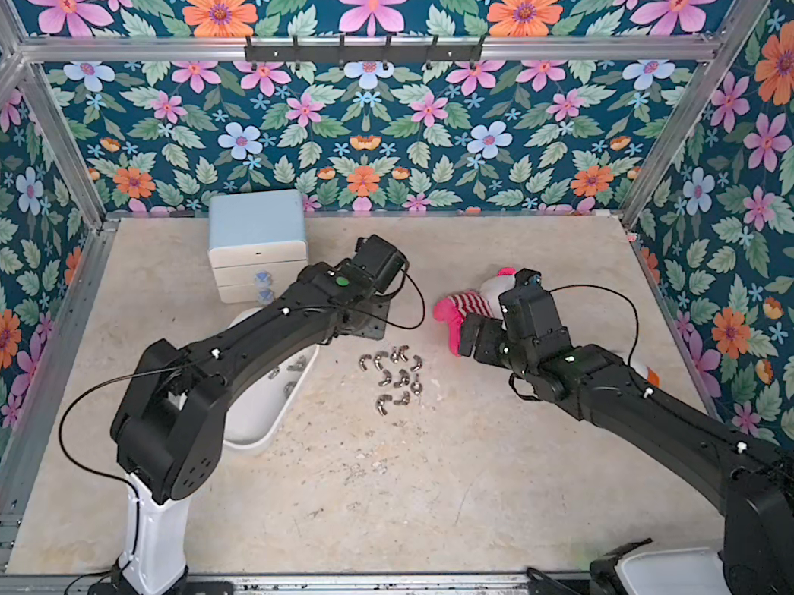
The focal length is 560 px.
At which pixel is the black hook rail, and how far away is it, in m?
(340, 51), 0.937 m
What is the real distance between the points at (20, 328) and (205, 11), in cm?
64.7
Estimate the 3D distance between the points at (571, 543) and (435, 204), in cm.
70.7
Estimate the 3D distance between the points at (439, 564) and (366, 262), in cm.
45.5
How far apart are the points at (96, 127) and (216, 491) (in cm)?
72.3
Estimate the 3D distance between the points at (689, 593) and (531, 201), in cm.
84.1
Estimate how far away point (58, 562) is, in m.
0.799
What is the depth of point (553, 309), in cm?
67.9
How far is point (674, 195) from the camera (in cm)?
111.5
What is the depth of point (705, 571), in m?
0.520
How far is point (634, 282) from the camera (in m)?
1.124
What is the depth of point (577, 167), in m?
1.172
